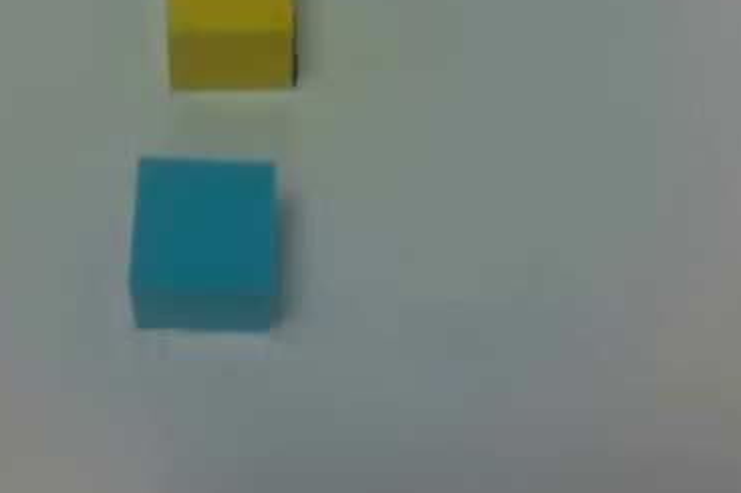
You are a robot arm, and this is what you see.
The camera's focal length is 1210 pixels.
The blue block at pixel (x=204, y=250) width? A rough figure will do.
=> around 4 cm
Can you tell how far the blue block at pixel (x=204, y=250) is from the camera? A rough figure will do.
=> around 35 cm
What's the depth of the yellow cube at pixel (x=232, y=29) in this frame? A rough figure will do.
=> around 39 cm
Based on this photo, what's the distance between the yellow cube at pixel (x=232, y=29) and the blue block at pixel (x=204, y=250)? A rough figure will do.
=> around 8 cm
